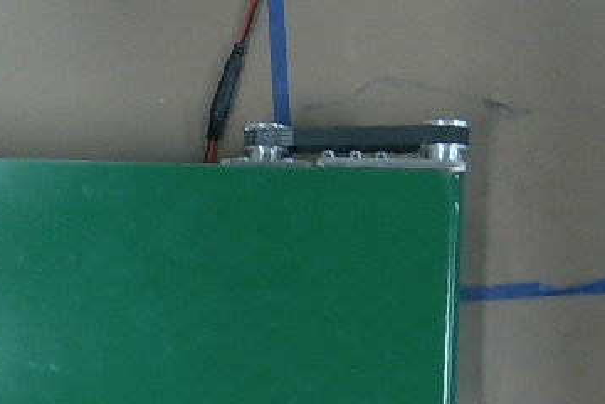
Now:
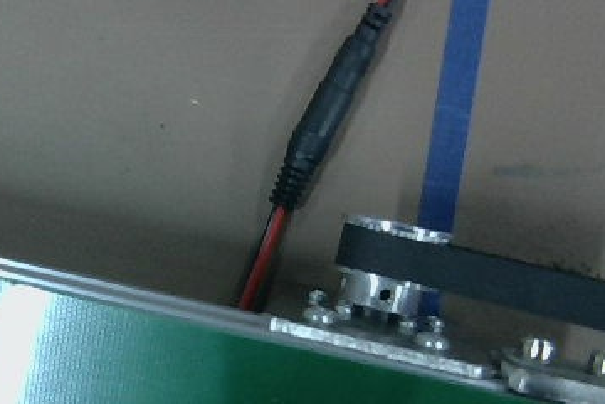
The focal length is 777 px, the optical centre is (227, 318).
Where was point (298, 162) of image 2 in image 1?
[216, 116]
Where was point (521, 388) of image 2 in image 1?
[322, 165]
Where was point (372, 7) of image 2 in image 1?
[236, 45]
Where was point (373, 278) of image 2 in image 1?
[261, 148]
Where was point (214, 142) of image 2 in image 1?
[174, 116]
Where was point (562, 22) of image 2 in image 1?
[318, 40]
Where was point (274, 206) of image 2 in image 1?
[209, 139]
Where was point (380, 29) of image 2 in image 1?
[241, 54]
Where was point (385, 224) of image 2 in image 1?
[261, 124]
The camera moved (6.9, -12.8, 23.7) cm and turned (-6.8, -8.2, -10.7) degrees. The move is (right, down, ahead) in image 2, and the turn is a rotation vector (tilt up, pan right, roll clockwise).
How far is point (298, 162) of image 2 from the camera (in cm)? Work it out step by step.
In image 1: (216, 116)
Lens distortion: small
Without the rotation = (216, 116) rotated by (6.8, 8.2, 10.7) degrees = (378, 23)
Disparity in y = 23 - 162 = -139 px
Pixels from centre = 23 - 318 = -295 px
Depth = (focal length × move down - pixels from centre × move ahead) / disparity = (777 × (-12.8) - (-295) × 23.7) / (-139) = (-9945.6 - (-6991.5)) / (-139) = -2954.1 / (-139) = 21.3 cm
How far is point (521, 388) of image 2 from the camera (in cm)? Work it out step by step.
In image 1: (322, 165)
Lens distortion: small
Without the rotation = (322, 165) rotated by (6.8, 8.2, 10.7) degrees = (480, 93)
Disparity in y = 93 - 388 = -295 px
Pixels from centre = 93 - 318 = -225 px
Depth = (focal length × move down - pixels from centre × move ahead) / disparity = (777 × (-12.8) - (-225) × 23.7) / (-295) = (-9945.6 - (-5332.5)) / (-295) = -4613.1 / (-295) = 15.6 cm
